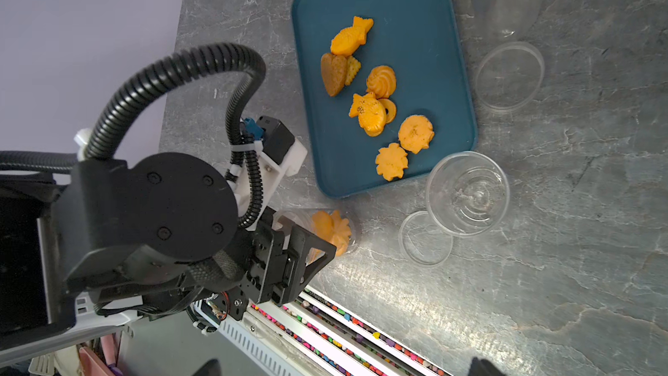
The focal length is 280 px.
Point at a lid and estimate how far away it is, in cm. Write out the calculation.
Pixel: (512, 66)
Endpoints: (481, 60), (536, 92)
Size in the image = sqrt((536 - 481)**2 + (92 - 60)**2) = 64 px
Physical size ~ 6.6 cm
Distance = focal length * physical size / size in the image = 280 * 6.6 / 64 = 28.9 cm
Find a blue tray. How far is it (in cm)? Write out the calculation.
Pixel: (411, 43)
Endpoints: (302, 88), (464, 62)
Size in the image = sqrt((464 - 302)**2 + (88 - 62)**2) = 164 px
Physical size ~ 22.8 cm
Distance = focal length * physical size / size in the image = 280 * 22.8 / 164 = 38.9 cm
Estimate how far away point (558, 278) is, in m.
0.29
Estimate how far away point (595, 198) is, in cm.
27.5
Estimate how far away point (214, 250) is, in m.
0.15
